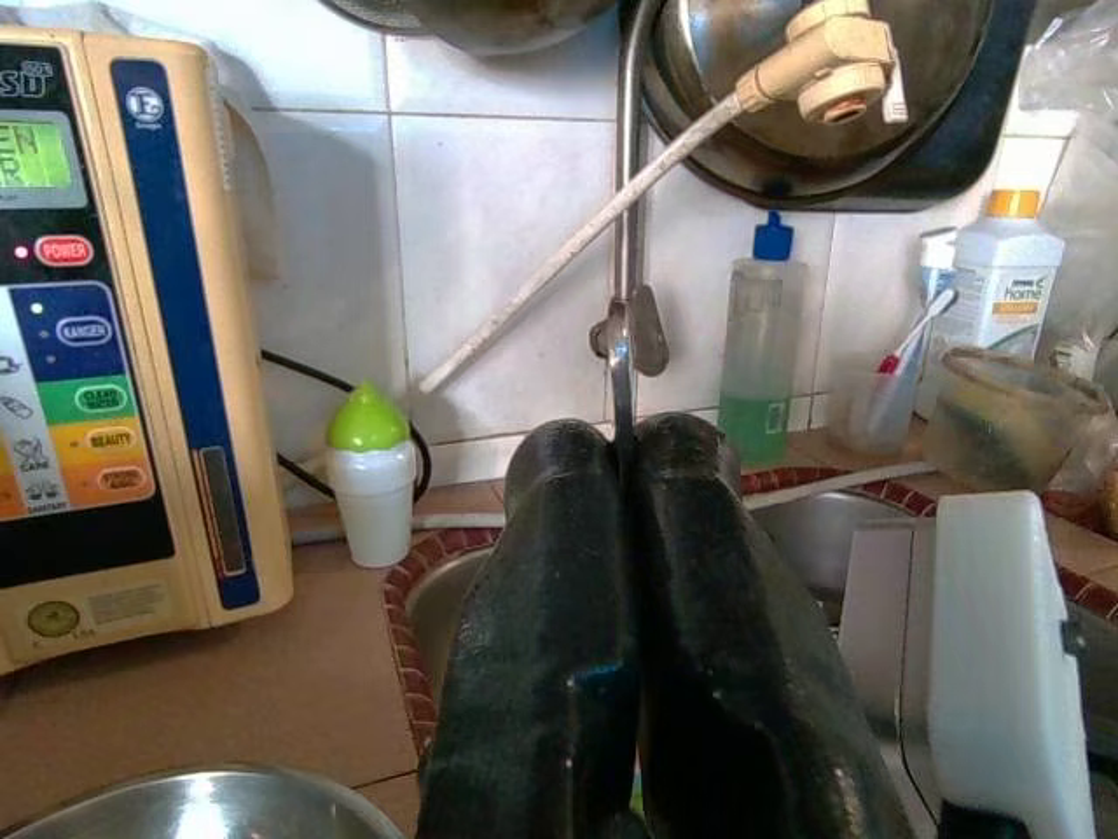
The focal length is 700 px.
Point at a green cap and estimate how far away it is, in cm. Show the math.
Location: (371, 423)
Edge pixels: (342, 408), (390, 448)
Size in the image = sqrt((390 - 342)^2 + (448 - 408)^2) = 62 px
True size: about 3.7 cm
Distance = focal length * true size / size in the image = 700 * 3.7 / 62 = 41.8 cm
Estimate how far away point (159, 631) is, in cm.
34.0
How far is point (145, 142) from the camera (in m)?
0.279
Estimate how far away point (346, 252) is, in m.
0.479
